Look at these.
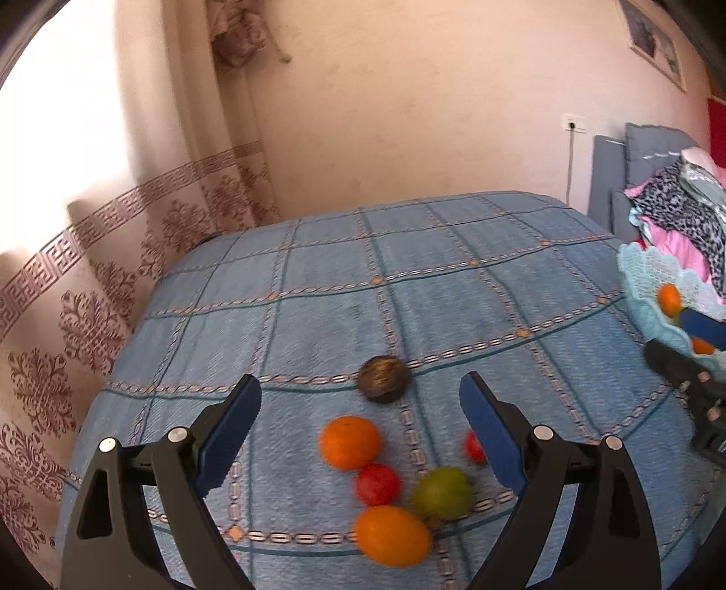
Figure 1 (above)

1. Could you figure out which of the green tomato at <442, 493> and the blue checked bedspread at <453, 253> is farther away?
blue checked bedspread
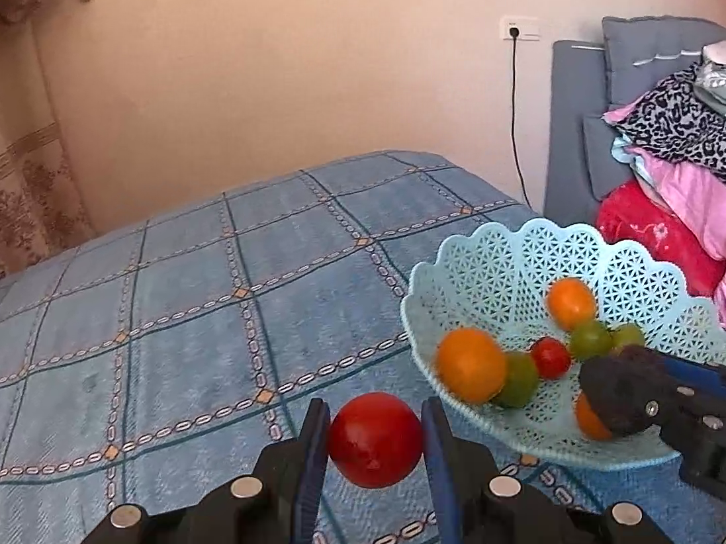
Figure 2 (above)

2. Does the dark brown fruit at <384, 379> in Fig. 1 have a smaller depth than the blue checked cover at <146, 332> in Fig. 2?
yes
